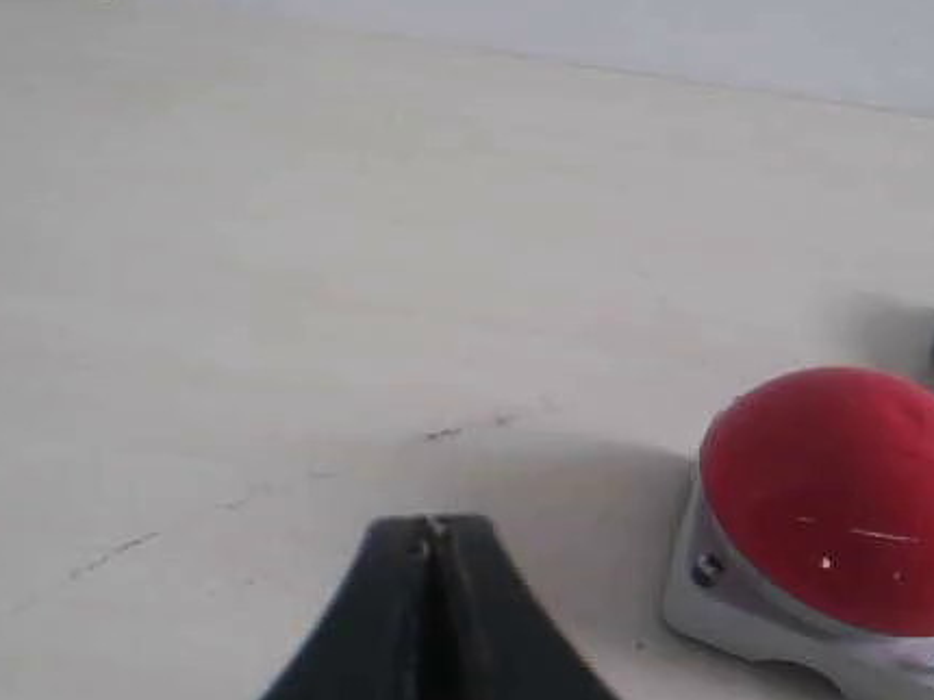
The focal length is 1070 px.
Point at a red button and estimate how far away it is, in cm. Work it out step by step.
Pixel: (856, 498)
Edge pixels: (802, 666), (906, 378)
Size in pixels = √((906 - 802)² + (666 - 378)²) = 306 px
Real size ≈ 8.6 cm
Distance = focal length · real size / size in pixels = 1070 · 8.6 / 306 = 30.1 cm
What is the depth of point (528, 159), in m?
0.570
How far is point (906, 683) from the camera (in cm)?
29.4
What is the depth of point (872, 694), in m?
0.305
